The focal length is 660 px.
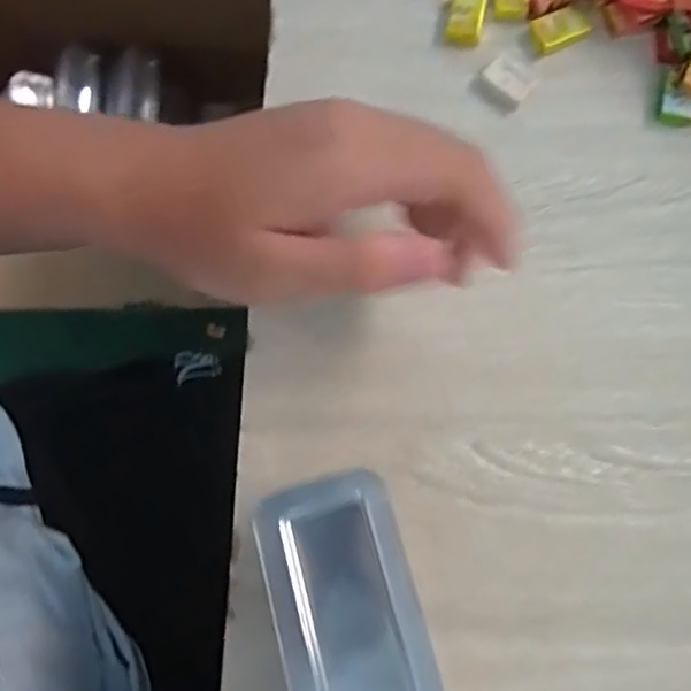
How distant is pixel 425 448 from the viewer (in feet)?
0.968

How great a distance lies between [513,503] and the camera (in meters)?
0.291

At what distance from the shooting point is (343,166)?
212mm

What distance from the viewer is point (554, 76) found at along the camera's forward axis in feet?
1.030

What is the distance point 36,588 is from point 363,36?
365 millimetres

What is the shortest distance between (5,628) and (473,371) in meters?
0.279

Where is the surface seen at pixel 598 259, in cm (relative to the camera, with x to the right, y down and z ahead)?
(12.2, -4.2, 30.3)

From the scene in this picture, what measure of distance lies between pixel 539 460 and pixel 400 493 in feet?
0.208

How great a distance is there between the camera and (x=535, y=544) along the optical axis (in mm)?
287

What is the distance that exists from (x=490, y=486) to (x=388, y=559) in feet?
0.244

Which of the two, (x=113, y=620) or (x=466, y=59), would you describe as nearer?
(x=466, y=59)

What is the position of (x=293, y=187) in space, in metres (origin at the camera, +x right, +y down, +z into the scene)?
(-0.016, -0.053, 0.215)

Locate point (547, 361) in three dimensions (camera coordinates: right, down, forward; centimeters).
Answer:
(9.4, 0.6, 29.7)

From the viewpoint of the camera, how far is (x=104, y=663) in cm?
43.5

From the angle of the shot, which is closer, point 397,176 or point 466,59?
point 397,176

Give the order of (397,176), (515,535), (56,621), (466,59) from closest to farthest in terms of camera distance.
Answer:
1. (397,176)
2. (515,535)
3. (466,59)
4. (56,621)

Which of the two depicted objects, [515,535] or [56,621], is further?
[56,621]

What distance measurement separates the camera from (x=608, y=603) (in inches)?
11.05

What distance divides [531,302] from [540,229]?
0.037 meters

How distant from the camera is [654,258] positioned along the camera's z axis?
30.0 cm

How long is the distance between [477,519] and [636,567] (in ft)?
0.229

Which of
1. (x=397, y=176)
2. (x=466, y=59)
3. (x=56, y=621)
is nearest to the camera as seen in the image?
(x=397, y=176)

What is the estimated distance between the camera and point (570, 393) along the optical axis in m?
0.295
